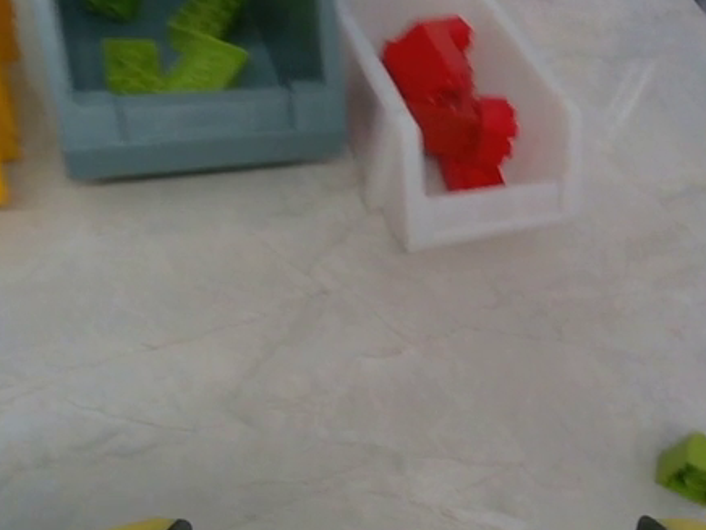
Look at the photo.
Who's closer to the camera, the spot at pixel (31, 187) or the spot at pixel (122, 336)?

spot at pixel (122, 336)

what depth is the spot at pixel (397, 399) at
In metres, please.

0.328

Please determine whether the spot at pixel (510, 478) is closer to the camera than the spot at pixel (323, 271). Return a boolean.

true

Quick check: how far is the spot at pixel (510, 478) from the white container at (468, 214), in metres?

0.148

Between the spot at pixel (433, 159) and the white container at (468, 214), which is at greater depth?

spot at pixel (433, 159)

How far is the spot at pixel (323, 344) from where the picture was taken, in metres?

0.342

